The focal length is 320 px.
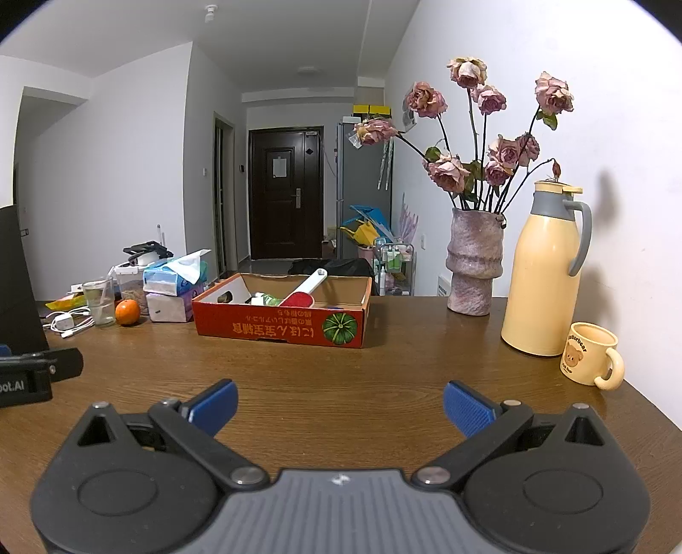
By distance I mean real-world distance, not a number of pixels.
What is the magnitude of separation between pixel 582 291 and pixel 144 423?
0.809 m

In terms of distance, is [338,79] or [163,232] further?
[338,79]

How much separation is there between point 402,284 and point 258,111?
386.3 centimetres

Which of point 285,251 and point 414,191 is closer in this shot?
point 414,191

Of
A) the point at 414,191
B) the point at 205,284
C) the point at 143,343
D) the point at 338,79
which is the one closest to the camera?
the point at 143,343

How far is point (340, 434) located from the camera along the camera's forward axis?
1.129 ft

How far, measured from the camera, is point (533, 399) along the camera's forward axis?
1.259 feet

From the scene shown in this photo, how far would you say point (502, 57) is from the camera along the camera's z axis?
775 millimetres

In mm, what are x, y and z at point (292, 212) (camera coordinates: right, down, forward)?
(-773, -1497, 4773)

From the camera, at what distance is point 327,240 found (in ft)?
15.647

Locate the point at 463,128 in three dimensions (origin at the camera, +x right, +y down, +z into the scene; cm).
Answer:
(56.7, -83.5, 122.8)

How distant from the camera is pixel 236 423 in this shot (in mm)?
352

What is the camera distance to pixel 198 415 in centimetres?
9.3

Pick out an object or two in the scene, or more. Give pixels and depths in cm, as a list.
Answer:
- lint brush [307,290]: 66.9 cm
- red box [281,318]: 54.3 cm
- vase [473,264]: 65.0 cm

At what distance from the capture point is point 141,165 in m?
2.396

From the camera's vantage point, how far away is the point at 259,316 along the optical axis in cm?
54.8

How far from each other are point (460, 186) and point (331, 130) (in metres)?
4.628

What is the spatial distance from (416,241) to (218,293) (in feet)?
5.937
